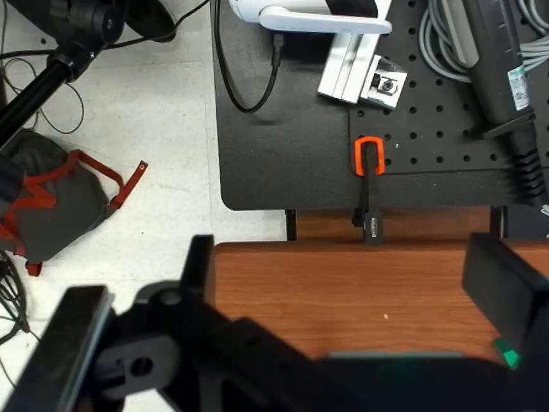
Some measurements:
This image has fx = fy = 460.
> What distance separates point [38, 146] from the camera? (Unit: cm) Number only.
115
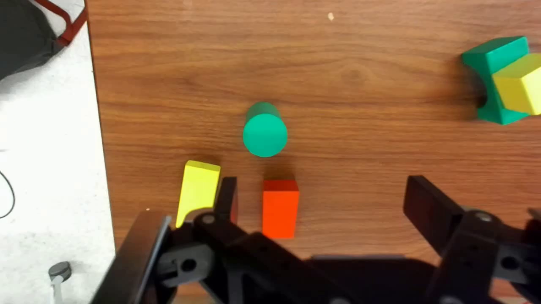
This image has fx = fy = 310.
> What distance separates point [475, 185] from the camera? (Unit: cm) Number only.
29
